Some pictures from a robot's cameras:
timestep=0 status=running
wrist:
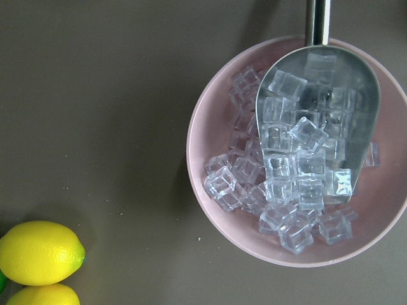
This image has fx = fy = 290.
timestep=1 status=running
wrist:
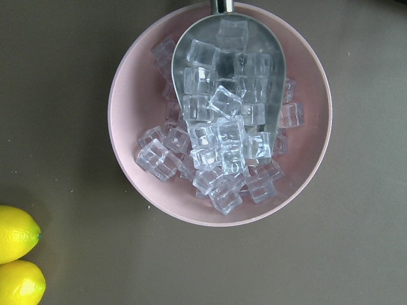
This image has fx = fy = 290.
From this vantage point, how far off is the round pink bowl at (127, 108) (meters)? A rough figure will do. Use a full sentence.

The z-distance from the camera to the round pink bowl at (127, 108) is 0.29 m.

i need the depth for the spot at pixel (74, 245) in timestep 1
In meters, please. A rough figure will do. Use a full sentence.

The z-distance from the camera to the spot at pixel (74, 245) in timestep 1 is 0.38 m.

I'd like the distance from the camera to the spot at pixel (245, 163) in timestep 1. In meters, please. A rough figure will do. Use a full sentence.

By my estimate, the spot at pixel (245, 163) in timestep 1 is 0.28 m from the camera.

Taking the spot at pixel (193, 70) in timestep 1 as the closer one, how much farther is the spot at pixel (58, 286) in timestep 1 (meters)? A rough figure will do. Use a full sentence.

The spot at pixel (58, 286) in timestep 1 sits deeper in the scene than the spot at pixel (193, 70) in timestep 1, by 0.12 m.

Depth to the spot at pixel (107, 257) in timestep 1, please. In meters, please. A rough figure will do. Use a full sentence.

Measured from the camera, the spot at pixel (107, 257) in timestep 1 is 0.39 m away.

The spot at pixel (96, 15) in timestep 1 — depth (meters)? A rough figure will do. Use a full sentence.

Along the camera's viewing axis, the spot at pixel (96, 15) in timestep 1 is 0.35 m out.

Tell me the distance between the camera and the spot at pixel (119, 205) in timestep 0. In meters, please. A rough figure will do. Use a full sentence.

By my estimate, the spot at pixel (119, 205) in timestep 0 is 0.36 m from the camera.

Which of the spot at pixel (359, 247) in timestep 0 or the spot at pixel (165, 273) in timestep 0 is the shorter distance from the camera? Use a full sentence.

Comparing the spot at pixel (359, 247) in timestep 0 with the spot at pixel (165, 273) in timestep 0, the nearer to the camera is the spot at pixel (359, 247) in timestep 0.

